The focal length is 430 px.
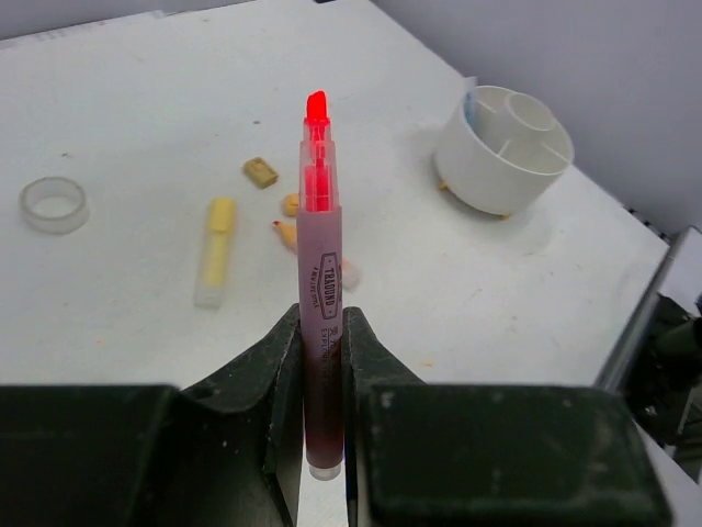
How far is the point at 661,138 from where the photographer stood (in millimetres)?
632

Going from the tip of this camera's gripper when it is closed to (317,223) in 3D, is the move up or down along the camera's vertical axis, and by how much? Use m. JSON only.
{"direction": "up", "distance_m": 0.027}

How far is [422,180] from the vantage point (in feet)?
1.811

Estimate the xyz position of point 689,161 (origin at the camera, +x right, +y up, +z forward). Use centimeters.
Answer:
(50.9, 15.5, 62.5)

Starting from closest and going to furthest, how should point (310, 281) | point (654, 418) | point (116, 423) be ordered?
point (116, 423)
point (310, 281)
point (654, 418)

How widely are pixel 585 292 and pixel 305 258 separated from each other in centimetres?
52.9

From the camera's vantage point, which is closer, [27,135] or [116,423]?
[116,423]

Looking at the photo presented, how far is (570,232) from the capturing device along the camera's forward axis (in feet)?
1.922

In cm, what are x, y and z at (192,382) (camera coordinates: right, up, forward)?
(-12.1, -9.3, 34.7)

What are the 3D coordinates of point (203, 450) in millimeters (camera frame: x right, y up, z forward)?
(-15, -20, 46)

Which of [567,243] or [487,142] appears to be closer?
[487,142]

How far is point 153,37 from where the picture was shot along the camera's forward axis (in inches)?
21.57

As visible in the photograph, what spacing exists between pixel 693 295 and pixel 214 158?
650 mm

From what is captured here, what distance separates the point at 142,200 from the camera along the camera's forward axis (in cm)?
41.9

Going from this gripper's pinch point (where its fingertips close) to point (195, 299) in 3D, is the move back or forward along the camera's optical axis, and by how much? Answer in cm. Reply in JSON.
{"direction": "forward", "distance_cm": 23.4}

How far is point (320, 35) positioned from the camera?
0.661m

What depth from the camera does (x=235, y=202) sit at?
0.450 m

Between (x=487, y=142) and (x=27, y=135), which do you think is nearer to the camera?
(x=27, y=135)

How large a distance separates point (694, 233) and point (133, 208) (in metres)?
0.786

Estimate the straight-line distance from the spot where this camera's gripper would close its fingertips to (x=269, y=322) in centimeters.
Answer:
25.3

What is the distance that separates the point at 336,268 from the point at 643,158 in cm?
74.5

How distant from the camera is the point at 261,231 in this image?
44.1 cm

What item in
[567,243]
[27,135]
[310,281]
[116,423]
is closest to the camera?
[116,423]

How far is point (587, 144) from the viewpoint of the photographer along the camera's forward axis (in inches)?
27.62

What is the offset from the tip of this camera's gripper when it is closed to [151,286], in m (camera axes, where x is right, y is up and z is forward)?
(-0.163, 0.000, 0.229)

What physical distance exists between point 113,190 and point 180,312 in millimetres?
146

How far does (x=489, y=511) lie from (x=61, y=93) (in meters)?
0.570
